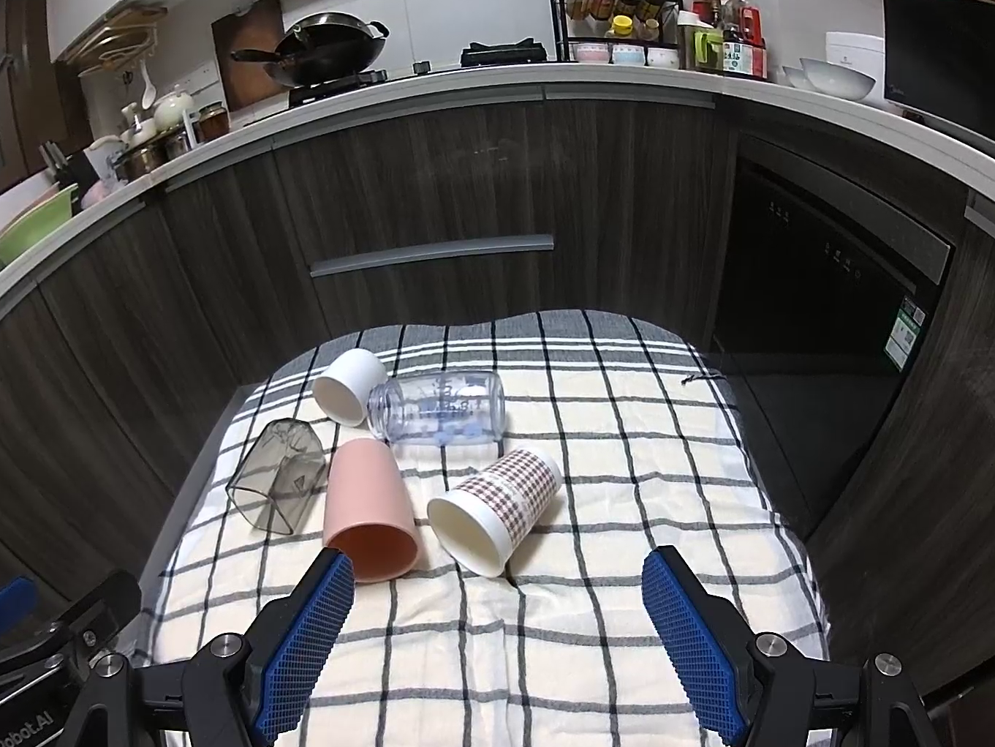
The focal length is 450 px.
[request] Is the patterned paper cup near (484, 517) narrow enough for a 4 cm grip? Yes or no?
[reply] no
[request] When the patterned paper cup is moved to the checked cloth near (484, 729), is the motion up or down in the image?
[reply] down
